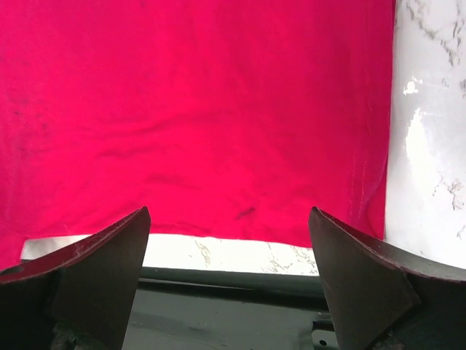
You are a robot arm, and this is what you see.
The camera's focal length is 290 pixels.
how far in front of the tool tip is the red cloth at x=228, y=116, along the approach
11.0cm
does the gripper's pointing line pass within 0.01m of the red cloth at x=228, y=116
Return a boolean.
false
